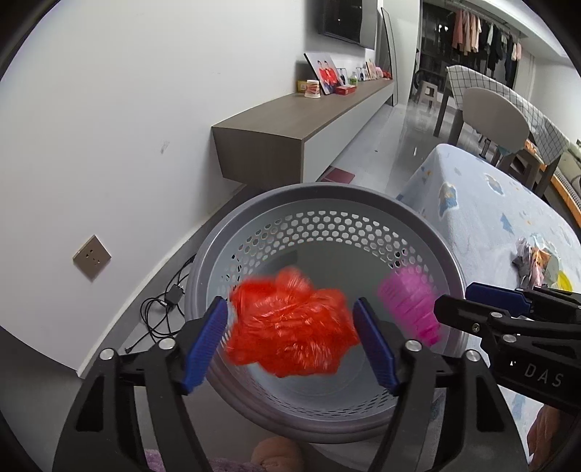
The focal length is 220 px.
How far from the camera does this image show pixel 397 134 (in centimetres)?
162.1

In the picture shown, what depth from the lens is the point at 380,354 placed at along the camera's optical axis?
73 mm

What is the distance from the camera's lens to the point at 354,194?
25.9 centimetres

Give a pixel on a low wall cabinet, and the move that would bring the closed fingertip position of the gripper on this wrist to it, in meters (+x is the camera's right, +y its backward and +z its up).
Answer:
(291, 120), offset (0.001, -0.484, 0.414)

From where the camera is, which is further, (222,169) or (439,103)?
(439,103)

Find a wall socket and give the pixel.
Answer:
(91, 256)

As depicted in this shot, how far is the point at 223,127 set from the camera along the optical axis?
59.7 centimetres

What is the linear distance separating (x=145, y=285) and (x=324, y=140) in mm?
727

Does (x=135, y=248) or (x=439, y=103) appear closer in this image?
(x=135, y=248)

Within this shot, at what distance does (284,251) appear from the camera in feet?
1.03

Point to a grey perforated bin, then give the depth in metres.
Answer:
[254,207], 0.240 metres

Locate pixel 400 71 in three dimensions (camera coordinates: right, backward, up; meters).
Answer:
(1.541, -2.160, 2.420)

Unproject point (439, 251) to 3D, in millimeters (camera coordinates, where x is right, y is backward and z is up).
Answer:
(159, -200, -8)

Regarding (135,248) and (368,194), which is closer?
(368,194)

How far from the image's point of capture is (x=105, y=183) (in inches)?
14.86

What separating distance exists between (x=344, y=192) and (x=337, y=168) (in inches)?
36.89

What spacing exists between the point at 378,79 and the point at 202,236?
2302mm

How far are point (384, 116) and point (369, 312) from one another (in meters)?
2.51

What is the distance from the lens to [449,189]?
30.4cm

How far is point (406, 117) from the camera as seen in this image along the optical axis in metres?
2.09

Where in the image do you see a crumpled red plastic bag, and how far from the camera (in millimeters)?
[291,327], 127 millimeters
